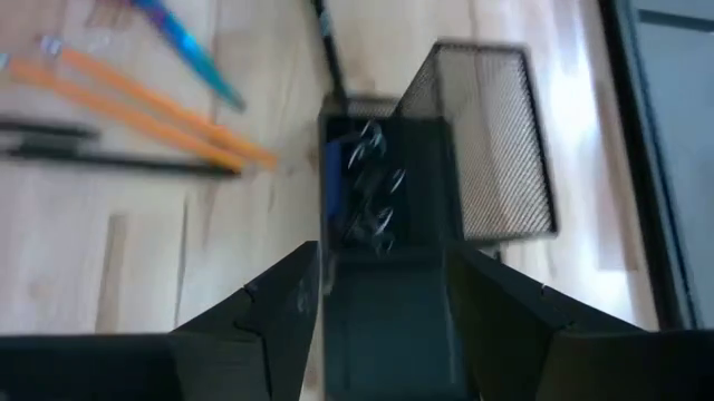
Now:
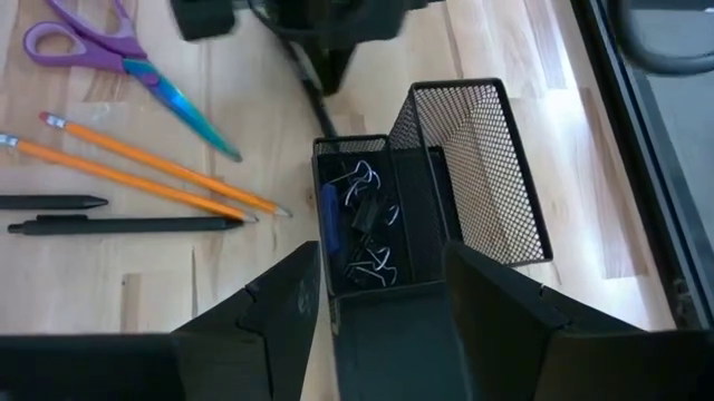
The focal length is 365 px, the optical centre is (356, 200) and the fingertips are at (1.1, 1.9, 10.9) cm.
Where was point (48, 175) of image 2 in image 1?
[37, 100]
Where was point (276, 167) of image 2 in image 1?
[281, 120]
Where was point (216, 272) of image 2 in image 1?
[209, 222]
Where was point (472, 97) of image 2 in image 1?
[495, 65]
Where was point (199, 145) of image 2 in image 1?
[202, 89]
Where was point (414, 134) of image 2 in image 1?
[428, 100]
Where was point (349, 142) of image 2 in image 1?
[359, 102]
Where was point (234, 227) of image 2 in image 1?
[231, 178]
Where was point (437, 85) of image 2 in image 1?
[463, 46]
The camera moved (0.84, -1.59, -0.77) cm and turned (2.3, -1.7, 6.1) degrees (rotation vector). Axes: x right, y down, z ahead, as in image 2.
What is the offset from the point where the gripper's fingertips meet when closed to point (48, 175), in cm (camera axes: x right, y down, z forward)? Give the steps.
In image 1: (37, 100)
Lens distortion: small
With the camera's turn undone = (37, 100) rotated by (-2.3, 1.7, -6.1) degrees = (50, 150)
Shift in y = 150 - 175 = -25 px
Pixels from centre = 150 - 200 = -50 px
Depth = (focal length · move down - pixels from centre · move ahead) / shift = (365 · (-1.59) - (-50) · (-0.77)) / (-25) = (-580.35 - 38.5) / (-25) = -618.85 / (-25) = 24.8 cm
Right of the camera ≈ -21.2 cm
Down from the camera ≈ -1.7 cm
From the fingertips = (right, down, depth) - fingertips = (-21.2, -1.7, 24.8) - (1.1, 1.9, 10.9) = (-22.3, -3.6, 13.9) cm
If I closed now, would that point be between the fingertips? no
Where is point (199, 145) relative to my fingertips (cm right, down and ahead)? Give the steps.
In image 1: (202, 89)
Lens distortion: small
With the camera's turn undone = (202, 89) rotated by (-2.3, 1.7, -6.1) degrees = (206, 122)
Shift in y = 122 - 145 = -23 px
Pixels from centre = 122 - 200 = -78 px
Depth = (focal length · move down - pixels from centre · move ahead) / shift = (365 · (-1.59) - (-78) · (-0.77)) / (-23) = (-580.35 - 60.06) / (-23) = -640.41 / (-23) = 27.8 cm
Right of the camera = (x - centre x) · depth / focal length = (199 - 356) · 27.8 / 365 = -12.0 cm
Down from the camera = (y - centre y) · depth / focal length = (145 - 200) · 27.8 / 365 = -4.2 cm
From the fingertips = (right, down, depth) - fingertips = (-12.0, -4.2, 27.8) - (1.1, 1.9, 10.9) = (-13.1, -6.1, 16.9) cm
If I closed now, would that point be between the fingertips? no
